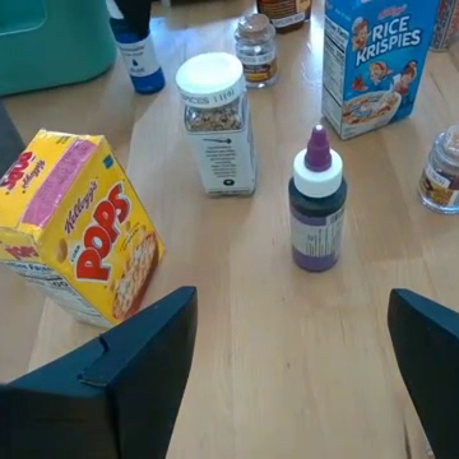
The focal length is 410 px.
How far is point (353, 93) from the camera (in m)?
0.335
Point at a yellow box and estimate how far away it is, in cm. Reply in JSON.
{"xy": [61, 223], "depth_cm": 20.8}
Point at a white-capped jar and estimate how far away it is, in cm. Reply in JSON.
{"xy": [212, 84], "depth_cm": 26.7}
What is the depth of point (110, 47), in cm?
46.0
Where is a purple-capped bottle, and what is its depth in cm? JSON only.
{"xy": [316, 182], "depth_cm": 22.9}
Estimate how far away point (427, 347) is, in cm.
8.5
